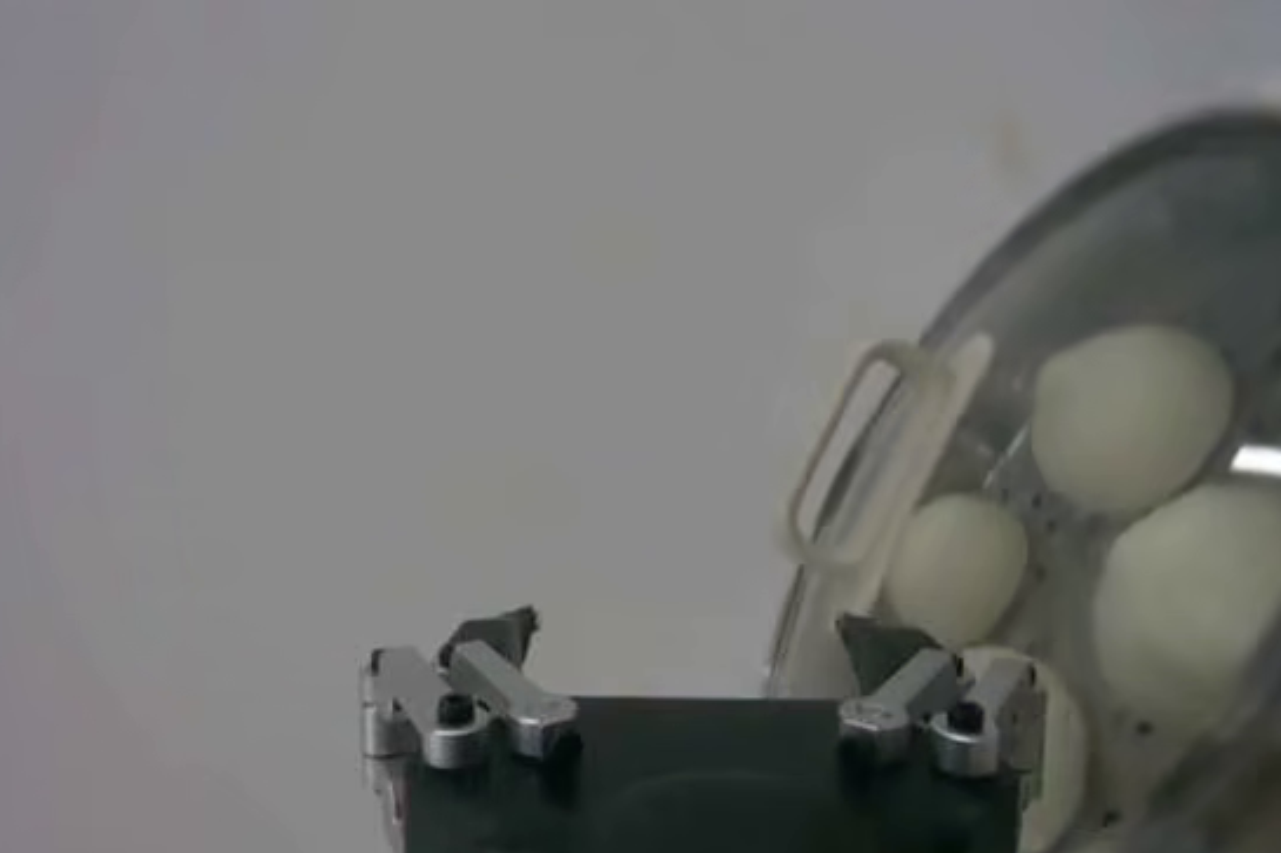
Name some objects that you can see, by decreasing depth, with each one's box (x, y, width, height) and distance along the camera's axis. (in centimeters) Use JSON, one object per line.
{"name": "white egg", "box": [884, 493, 143, 153], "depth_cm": 35.3}
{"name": "white egg", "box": [1030, 324, 204, 188], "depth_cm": 28.6}

